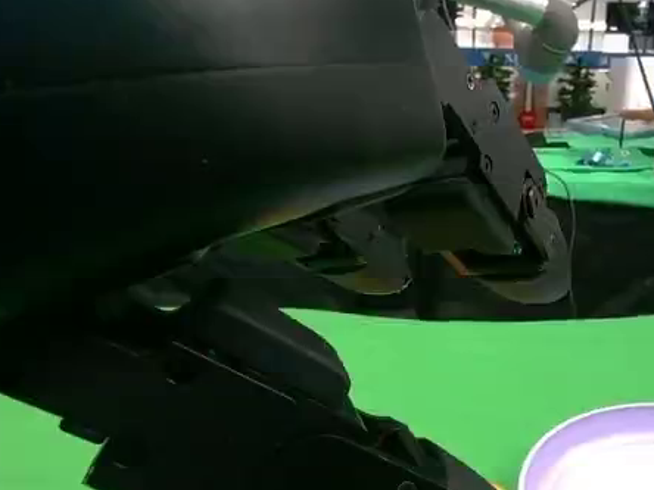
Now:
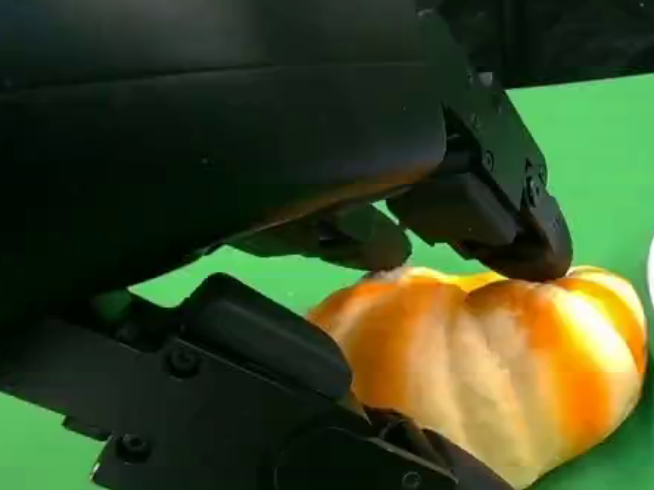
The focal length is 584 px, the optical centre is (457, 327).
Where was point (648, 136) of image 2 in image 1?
[525, 375]
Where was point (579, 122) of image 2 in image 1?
[476, 357]
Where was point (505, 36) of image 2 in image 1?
[418, 257]
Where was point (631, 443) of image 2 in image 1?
out of view
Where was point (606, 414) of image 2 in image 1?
out of view
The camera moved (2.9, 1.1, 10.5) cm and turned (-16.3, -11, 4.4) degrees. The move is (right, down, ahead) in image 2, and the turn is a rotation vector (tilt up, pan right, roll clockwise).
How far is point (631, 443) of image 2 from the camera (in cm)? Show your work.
Match in image 1: out of view, so can't triangulate
Depth by eye ≈ 15.9 cm
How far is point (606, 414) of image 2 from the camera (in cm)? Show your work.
Match in image 1: out of view, so can't triangulate
Depth by eye ≈ 14.8 cm
